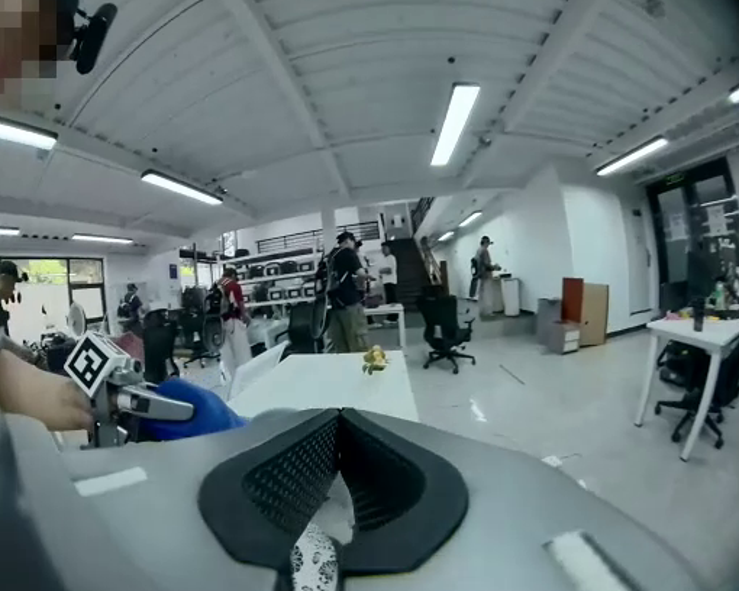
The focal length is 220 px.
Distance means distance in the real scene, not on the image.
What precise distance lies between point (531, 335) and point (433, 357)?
6.634 feet

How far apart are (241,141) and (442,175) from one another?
10.181 ft

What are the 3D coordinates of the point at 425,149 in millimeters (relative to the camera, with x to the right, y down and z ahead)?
(784, -1951, 2659)

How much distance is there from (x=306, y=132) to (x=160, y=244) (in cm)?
507.3

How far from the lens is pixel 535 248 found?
3444 mm

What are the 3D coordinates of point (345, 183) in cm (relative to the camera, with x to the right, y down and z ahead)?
(-36.0, -183.8, 336.3)

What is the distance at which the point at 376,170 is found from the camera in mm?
3121

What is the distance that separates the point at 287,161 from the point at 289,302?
215.3 centimetres

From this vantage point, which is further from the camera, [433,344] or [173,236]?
[173,236]

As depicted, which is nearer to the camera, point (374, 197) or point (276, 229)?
point (374, 197)

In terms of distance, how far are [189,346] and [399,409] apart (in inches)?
165.27

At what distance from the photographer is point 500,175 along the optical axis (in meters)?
3.339

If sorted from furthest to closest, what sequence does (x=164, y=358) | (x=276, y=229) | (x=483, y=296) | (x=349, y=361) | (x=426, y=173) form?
(x=276, y=229), (x=483, y=296), (x=426, y=173), (x=164, y=358), (x=349, y=361)

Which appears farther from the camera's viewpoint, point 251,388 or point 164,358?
point 164,358

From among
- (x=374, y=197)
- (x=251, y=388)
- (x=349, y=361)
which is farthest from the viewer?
(x=374, y=197)

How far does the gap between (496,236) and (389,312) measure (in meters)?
3.378

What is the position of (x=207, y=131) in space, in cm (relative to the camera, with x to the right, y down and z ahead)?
(-156.0, -168.7, 155.5)

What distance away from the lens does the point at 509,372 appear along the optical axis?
228.0 centimetres

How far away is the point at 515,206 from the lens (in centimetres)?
383.3

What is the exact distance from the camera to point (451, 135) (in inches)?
69.32

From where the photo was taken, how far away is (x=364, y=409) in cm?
66.9

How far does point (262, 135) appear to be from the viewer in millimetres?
1897

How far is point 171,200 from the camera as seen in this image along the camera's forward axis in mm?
2568
